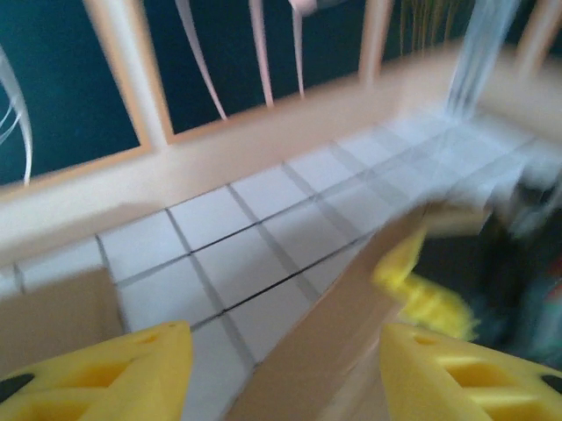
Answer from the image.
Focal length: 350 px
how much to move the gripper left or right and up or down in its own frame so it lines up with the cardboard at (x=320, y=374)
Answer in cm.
It's 2.0 cm right and 8.5 cm down.
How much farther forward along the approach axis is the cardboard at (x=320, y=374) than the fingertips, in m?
0.056 m forward.
